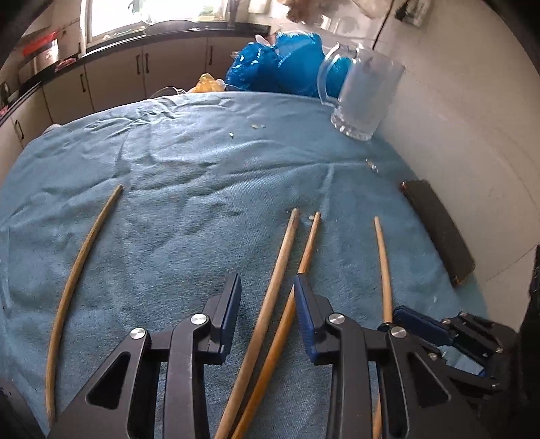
> I'm trying to tell which is farther from the camera, the spot at pixel x=136, y=271 or the spot at pixel x=194, y=119.
spot at pixel x=194, y=119
> I'm trying to tell which is farther from the camera, the spot at pixel x=330, y=203 or the spot at pixel x=316, y=77.
spot at pixel x=316, y=77
> I'm trying to tell which is farther from the camera, the spot at pixel x=106, y=124 or the spot at pixel x=407, y=168.
spot at pixel x=407, y=168
> Find the depth of the spot at pixel x=92, y=188. Report lengths in inches. Number only.
5.9
